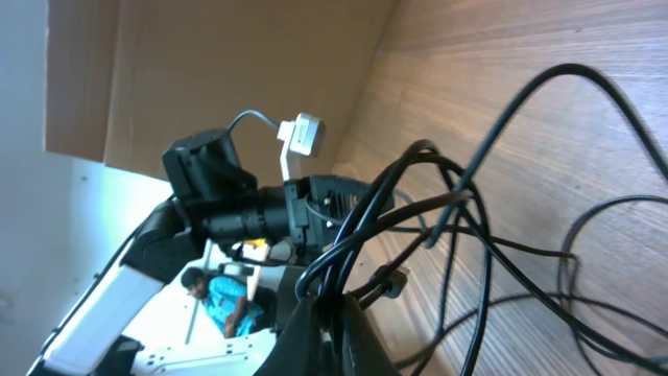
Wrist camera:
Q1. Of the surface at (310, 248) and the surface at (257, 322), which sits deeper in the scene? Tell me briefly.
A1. It would be the surface at (257, 322).

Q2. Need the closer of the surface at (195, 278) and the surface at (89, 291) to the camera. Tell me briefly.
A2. The surface at (89, 291) sits closer.

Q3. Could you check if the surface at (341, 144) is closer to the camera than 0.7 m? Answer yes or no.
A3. No.

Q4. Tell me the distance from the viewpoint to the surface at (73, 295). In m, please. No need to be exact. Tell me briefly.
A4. Around 2.52 m.

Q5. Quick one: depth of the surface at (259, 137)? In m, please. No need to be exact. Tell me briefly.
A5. It's roughly 0.93 m from the lens.

